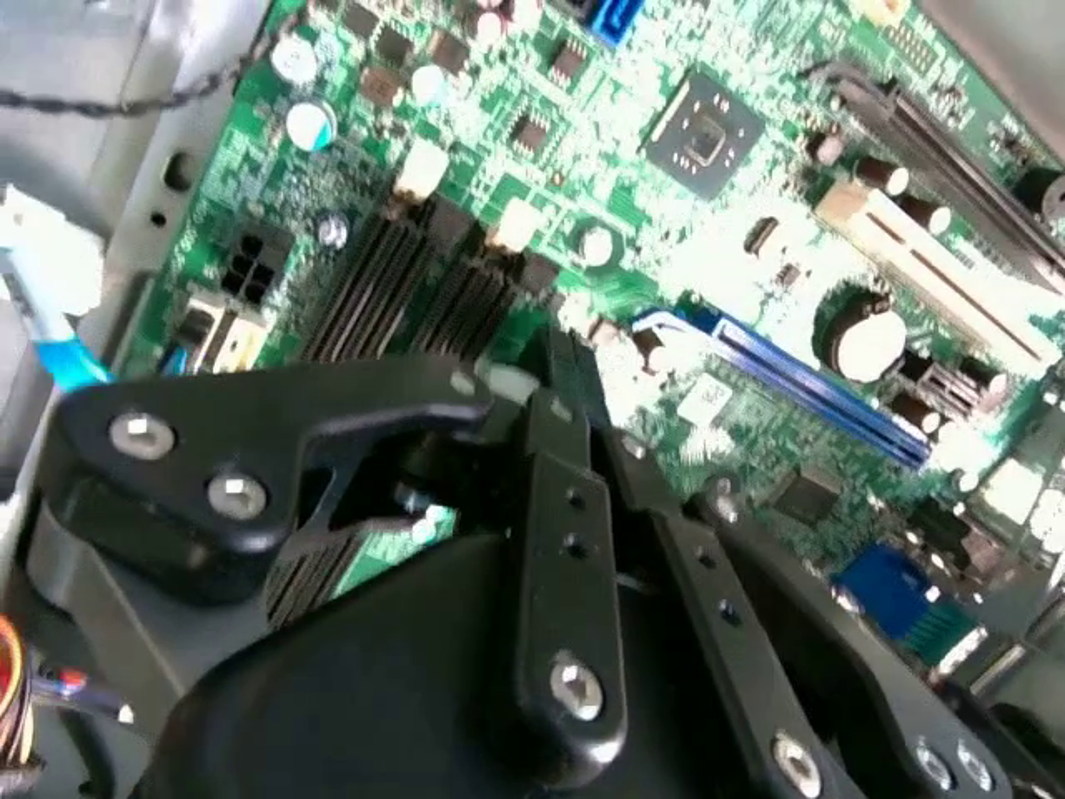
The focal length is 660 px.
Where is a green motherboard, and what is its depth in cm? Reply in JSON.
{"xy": [553, 109], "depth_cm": 13.3}
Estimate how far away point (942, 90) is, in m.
0.148
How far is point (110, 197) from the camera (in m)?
0.136
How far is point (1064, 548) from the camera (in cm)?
18.4
